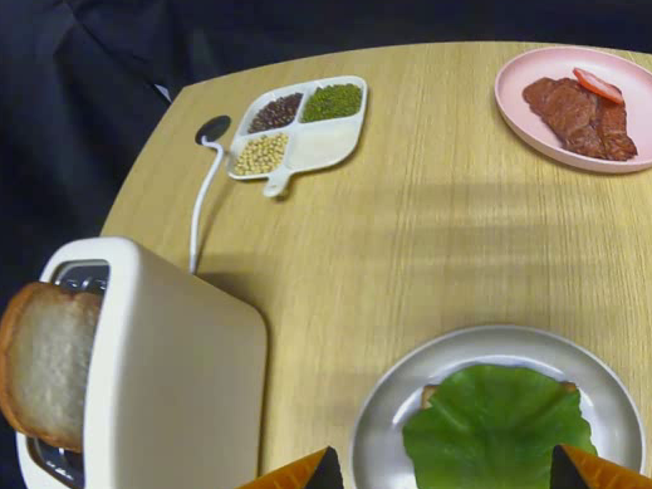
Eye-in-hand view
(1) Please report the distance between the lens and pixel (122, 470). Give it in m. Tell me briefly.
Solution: Maybe 0.167m.
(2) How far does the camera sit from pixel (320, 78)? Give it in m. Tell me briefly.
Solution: About 0.549m.
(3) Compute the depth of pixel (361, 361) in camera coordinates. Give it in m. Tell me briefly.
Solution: Estimated at 0.313m.
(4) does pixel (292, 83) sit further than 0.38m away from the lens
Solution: Yes
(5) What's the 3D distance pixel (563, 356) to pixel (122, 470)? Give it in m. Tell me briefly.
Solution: approx 0.290m
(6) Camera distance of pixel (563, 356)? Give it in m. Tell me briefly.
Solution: About 0.237m.
